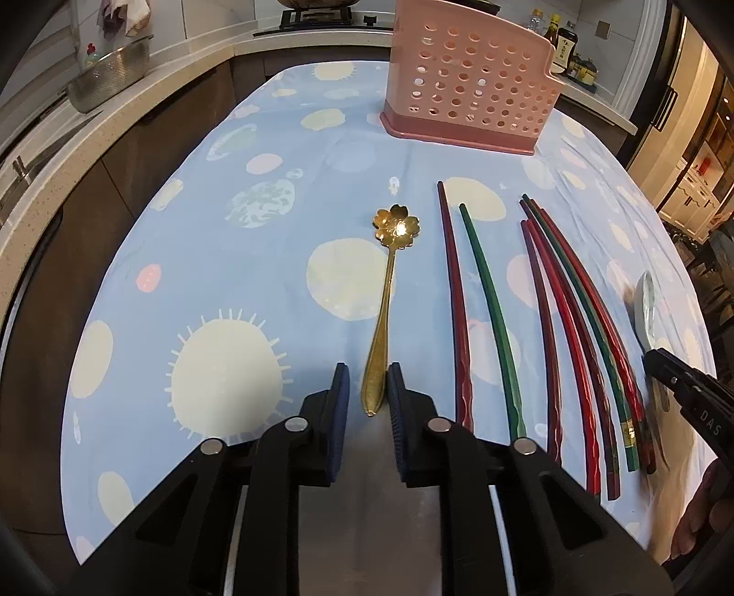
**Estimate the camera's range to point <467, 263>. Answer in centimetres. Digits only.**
16.4

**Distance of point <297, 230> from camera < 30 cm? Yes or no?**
Yes

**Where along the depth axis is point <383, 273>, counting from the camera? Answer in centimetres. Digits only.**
15.5

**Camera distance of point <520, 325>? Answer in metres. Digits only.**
0.145

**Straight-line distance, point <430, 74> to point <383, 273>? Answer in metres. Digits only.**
0.186

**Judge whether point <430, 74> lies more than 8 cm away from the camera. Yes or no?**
Yes

